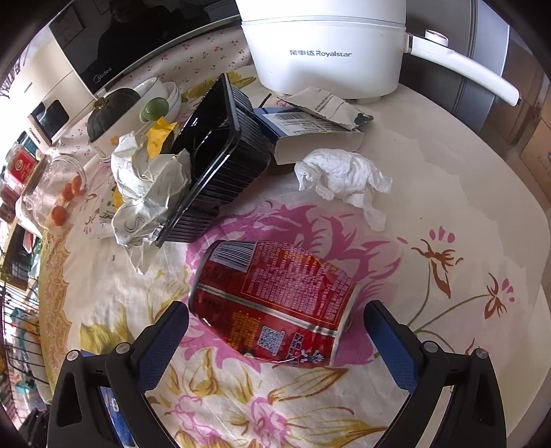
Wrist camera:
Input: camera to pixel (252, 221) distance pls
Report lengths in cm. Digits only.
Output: 16.5
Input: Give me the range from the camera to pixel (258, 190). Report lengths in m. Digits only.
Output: 0.177
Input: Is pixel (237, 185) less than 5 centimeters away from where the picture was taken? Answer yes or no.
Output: no
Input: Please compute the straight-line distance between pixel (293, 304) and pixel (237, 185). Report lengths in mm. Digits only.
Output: 75
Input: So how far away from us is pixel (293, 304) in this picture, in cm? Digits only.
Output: 9.6
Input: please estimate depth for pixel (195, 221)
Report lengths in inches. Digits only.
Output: 5.4
